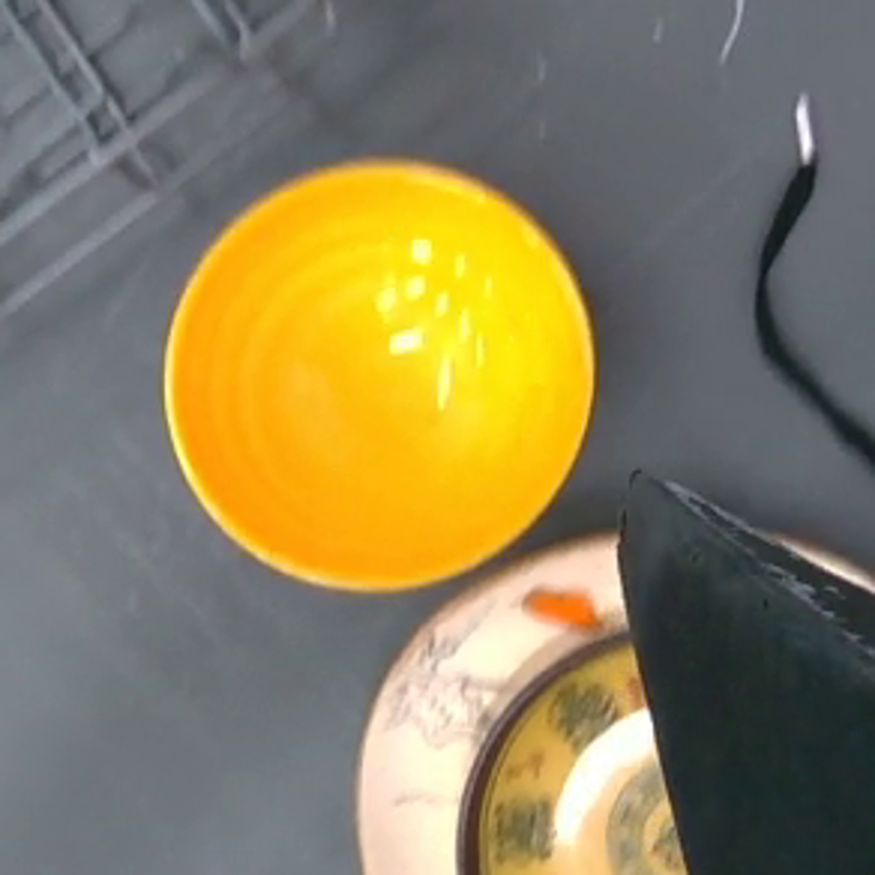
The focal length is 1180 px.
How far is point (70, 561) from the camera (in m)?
0.440
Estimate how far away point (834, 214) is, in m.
0.401
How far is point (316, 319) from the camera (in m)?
0.384
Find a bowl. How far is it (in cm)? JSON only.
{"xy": [379, 376], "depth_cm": 38.4}
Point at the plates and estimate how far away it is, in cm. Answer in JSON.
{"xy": [588, 846], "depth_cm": 37.8}
